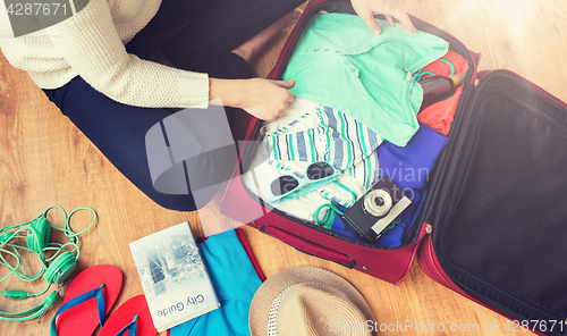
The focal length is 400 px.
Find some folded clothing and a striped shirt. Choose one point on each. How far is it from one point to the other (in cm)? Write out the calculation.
Folded clothing: at (364, 72), depth ≈ 80.5 cm
Striped shirt: at (327, 148), depth ≈ 77.2 cm
Offset across the image ≈ 17.5 cm
Depth offset = 80.5 - 77.2 = 3.3 cm
Total distance = sqrt(offset across the image^2 + depth offset^2) = sqrt(17.5^2 + 3.3^2) = 17.8 cm
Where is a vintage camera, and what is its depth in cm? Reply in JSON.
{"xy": [377, 209], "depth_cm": 73.0}
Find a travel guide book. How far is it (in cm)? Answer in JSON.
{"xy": [174, 276], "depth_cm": 84.7}
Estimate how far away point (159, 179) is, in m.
0.741
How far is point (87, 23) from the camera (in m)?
0.573
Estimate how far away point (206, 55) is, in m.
0.869
